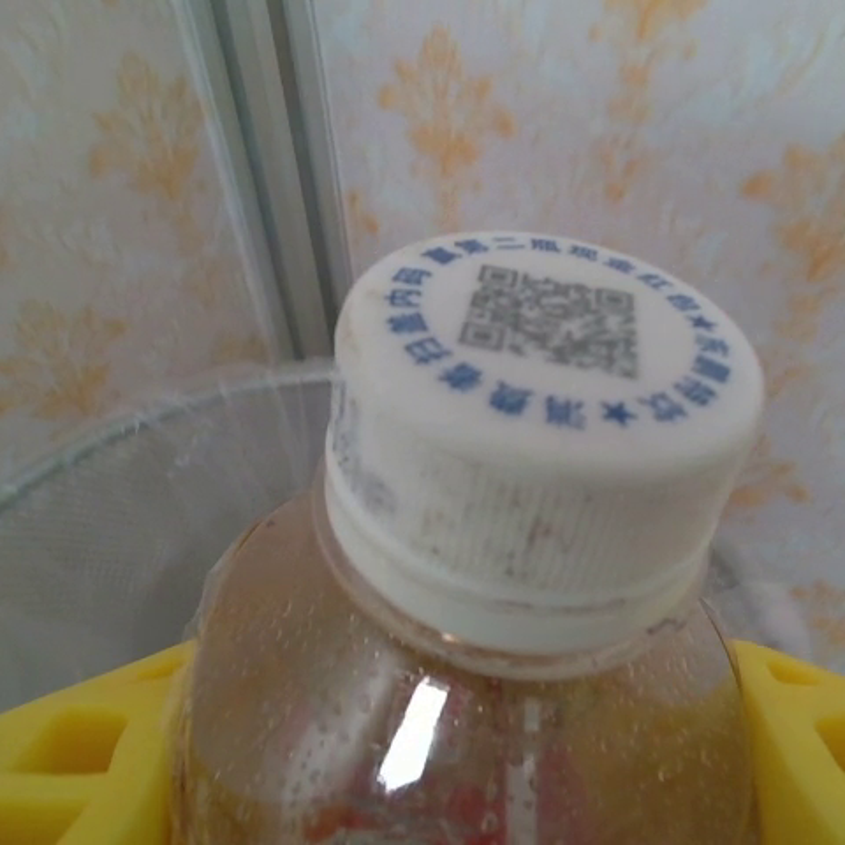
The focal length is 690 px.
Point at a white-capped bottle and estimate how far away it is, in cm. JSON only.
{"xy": [462, 646], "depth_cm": 5.9}
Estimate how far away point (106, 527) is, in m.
0.253
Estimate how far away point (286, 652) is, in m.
0.063
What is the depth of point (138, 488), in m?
0.256
